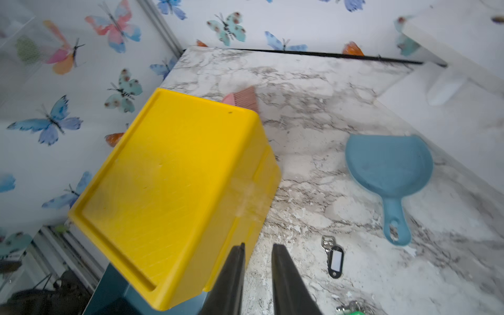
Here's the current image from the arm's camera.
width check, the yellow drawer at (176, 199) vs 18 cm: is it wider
yep
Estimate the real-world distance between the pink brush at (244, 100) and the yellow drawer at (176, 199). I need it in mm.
382 mm
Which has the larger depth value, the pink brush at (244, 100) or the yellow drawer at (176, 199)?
the pink brush
